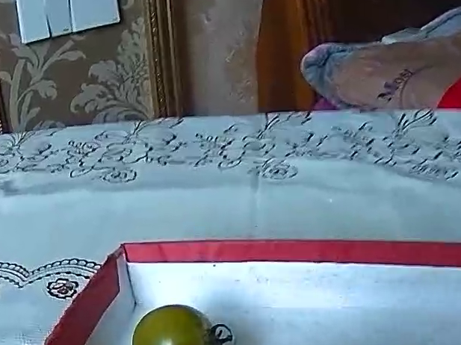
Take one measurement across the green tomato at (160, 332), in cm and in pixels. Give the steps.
Actual span ≈ 3.1 cm
Edge pixels: (134, 327), (209, 343)
Span in pixels = sqrt((209 - 134)^2 + (343 - 327)^2) = 77 px
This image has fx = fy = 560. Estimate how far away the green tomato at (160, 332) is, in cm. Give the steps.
Depth = focal length * actual span / span in pixels = 560 * 3.1 / 77 = 22.5 cm
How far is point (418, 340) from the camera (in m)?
0.25
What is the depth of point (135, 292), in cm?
26.9
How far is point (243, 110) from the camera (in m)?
1.20
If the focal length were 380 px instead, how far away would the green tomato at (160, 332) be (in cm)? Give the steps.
Depth = focal length * actual span / span in pixels = 380 * 3.1 / 77 = 15.3 cm
